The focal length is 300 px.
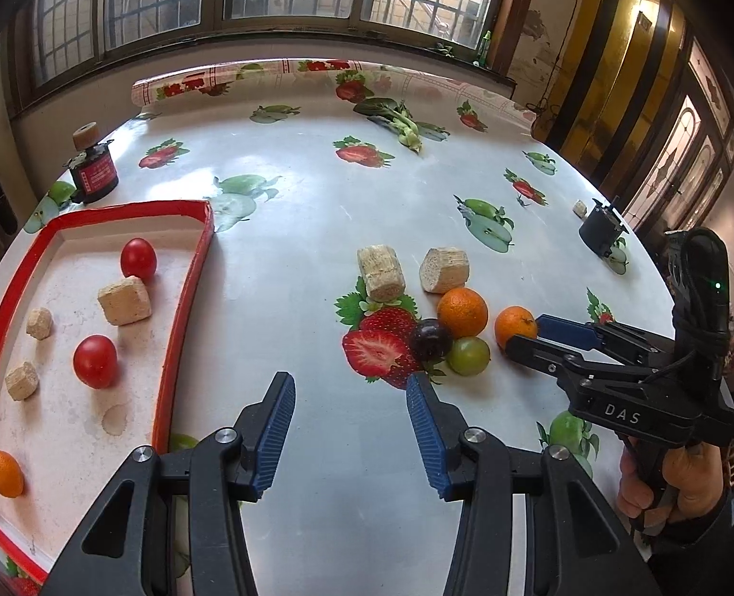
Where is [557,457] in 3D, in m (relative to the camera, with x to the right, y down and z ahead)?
(0.056, 0.045, 0.063)

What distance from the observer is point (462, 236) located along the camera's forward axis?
0.914ft

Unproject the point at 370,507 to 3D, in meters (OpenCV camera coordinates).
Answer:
(0.004, 0.112, 0.129)

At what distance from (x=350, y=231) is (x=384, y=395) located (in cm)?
14.3

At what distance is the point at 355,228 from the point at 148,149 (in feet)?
1.133

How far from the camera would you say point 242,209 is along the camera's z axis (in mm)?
245

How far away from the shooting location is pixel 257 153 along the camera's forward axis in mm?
309

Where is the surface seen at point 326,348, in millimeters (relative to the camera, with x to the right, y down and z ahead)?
(-25, 32, 181)

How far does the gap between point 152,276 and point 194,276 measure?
0.053 meters

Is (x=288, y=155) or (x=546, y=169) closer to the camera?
(x=288, y=155)

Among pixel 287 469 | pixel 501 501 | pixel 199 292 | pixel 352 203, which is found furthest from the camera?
pixel 352 203

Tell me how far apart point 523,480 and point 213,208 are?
0.958 ft

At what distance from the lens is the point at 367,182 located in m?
0.302

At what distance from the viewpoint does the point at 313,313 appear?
7.66 inches

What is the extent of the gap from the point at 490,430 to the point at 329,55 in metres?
1.344

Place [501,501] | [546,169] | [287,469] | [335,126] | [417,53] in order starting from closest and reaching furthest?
[501,501] → [287,469] → [335,126] → [546,169] → [417,53]

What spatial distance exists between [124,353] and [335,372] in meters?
0.144

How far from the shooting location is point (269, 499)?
0.121 m

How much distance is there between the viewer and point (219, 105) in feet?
1.325

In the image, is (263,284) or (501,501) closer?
(501,501)

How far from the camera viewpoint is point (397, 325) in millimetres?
203

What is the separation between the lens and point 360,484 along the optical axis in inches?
5.35

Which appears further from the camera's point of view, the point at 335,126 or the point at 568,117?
the point at 568,117
